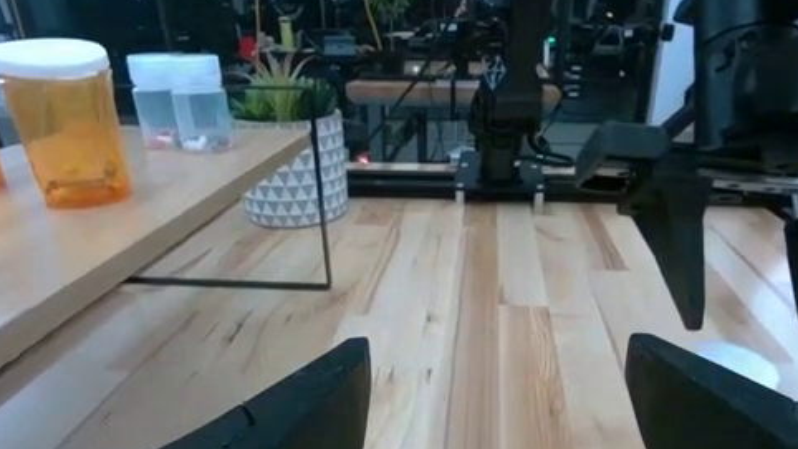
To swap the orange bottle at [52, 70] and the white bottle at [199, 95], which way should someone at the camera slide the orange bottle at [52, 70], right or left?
right
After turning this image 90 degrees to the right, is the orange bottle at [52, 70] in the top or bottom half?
top
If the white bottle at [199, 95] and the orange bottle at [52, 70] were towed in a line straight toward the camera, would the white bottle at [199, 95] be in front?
no
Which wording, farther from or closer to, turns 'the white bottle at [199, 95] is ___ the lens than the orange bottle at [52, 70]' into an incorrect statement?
closer to
